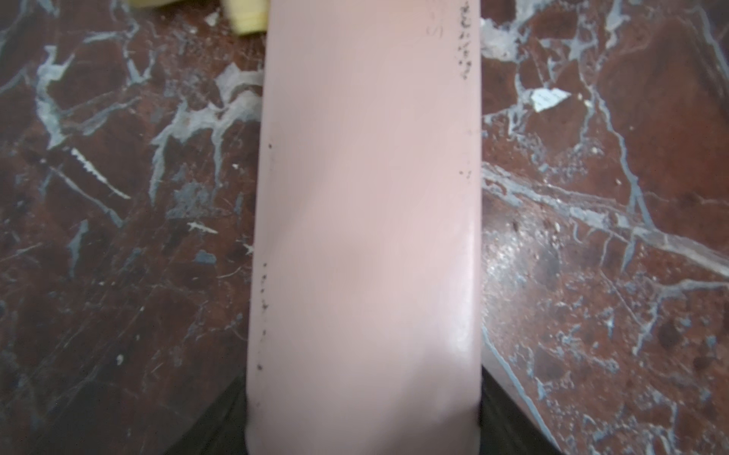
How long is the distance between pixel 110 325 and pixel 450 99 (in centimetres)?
15.1

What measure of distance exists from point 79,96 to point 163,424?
134mm

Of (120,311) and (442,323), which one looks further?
(120,311)

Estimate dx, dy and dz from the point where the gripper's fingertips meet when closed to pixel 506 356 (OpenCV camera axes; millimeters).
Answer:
(58, -1, 8)

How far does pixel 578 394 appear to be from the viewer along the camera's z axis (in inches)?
4.04

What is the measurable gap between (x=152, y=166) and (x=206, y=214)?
3.0 centimetres

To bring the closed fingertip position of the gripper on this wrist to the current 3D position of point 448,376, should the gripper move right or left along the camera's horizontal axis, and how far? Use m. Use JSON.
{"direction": "right", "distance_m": 0.024}

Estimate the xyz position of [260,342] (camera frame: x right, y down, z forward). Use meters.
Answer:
(-0.029, 0.031, 0.073)

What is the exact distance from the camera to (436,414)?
0.071 metres

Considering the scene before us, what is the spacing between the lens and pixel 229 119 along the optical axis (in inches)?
4.32

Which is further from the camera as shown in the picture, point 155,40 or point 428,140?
point 155,40

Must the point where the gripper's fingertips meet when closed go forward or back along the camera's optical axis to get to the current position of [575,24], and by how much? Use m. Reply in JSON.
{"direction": "forward", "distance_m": 0.019}

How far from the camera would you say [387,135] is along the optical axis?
79 mm

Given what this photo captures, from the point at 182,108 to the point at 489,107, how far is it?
133 mm

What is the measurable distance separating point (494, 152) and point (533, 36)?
54mm

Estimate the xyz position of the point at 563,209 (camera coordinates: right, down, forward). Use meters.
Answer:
(0.084, -0.007, 0.108)

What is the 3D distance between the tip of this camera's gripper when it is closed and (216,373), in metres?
0.060

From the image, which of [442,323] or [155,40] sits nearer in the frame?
[442,323]

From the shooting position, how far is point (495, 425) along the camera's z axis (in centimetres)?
7.3

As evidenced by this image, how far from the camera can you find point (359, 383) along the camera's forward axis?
0.234ft

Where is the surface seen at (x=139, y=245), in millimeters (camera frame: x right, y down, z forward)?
(-93, 7, 106)

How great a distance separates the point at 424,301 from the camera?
2.88 inches

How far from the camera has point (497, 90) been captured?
0.366 ft

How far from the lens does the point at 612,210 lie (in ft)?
0.355

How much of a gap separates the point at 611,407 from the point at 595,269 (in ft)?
0.170
